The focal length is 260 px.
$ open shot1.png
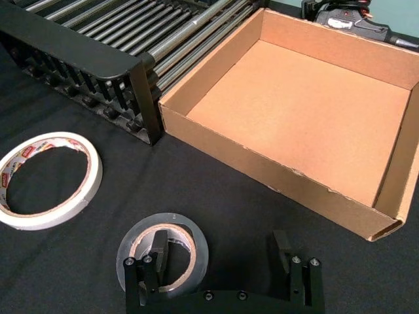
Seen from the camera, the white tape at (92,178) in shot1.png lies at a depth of 214 millimeters.
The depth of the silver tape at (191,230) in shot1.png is 180 millimeters.
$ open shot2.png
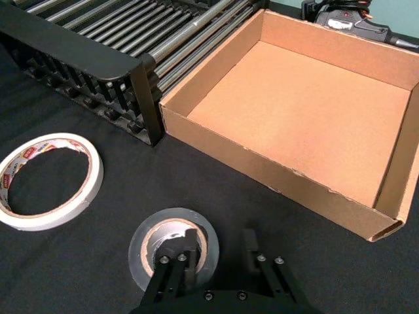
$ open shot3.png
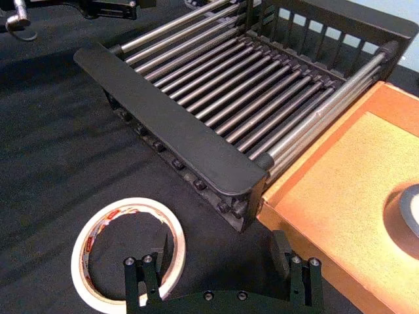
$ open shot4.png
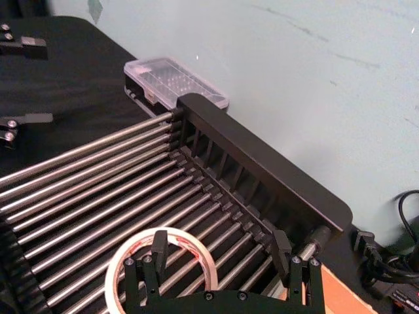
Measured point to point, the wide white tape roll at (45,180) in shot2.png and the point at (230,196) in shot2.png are 165 millimeters apart.
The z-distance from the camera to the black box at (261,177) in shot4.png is 248 millimeters.
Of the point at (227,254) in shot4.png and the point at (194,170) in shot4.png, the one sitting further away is the point at (194,170) in shot4.png.
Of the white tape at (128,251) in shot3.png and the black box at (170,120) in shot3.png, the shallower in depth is the black box.
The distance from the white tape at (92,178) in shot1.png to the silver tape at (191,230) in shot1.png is 98 millimeters.
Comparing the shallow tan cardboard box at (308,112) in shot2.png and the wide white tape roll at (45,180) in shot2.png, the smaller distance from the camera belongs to the wide white tape roll.
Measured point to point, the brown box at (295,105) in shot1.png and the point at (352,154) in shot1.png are 76 millimeters apart.
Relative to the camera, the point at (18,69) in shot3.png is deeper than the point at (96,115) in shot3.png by 62 millimeters.
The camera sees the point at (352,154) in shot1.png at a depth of 237 millimeters.
